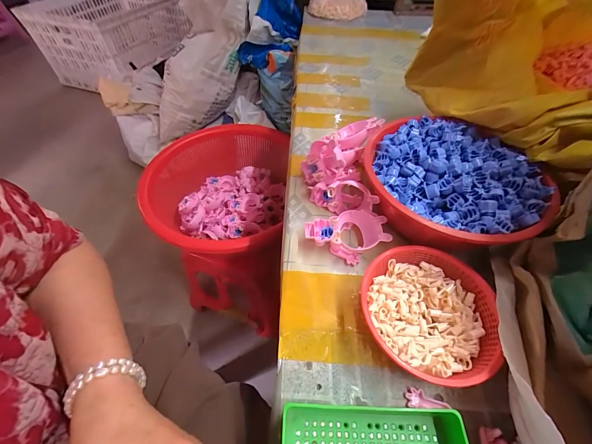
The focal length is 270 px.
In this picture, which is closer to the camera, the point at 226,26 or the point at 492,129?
the point at 492,129

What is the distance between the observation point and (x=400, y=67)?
71.4 cm

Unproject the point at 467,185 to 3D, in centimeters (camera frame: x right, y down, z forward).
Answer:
(20.7, -4.4, 33.1)

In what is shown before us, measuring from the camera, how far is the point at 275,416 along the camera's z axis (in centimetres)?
25.3

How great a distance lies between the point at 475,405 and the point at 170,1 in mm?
2732

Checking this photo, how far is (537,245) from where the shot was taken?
30.8 cm

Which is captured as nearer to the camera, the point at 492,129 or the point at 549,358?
the point at 549,358

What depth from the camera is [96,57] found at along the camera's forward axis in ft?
5.392

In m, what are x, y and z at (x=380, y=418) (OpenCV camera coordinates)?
(0.076, 0.177, 0.246)

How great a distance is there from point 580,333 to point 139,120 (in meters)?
1.609

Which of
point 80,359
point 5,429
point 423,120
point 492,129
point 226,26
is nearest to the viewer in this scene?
point 5,429

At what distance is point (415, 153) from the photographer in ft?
1.201

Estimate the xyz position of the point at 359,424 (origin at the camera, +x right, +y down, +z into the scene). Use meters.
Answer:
(0.056, 0.180, 0.244)

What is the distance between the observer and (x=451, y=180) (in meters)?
0.339

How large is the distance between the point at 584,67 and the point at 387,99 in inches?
13.16

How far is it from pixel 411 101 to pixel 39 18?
7.328 ft

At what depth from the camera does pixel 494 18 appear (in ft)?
1.405

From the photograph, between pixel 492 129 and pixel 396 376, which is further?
pixel 492 129

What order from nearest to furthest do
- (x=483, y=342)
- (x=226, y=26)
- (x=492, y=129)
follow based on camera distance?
(x=483, y=342) < (x=492, y=129) < (x=226, y=26)

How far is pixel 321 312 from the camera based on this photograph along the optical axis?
1.019ft

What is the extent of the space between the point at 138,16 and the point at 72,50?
2.508ft

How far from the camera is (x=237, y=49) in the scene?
1039 mm

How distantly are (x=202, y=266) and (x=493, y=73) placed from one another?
2.381 feet
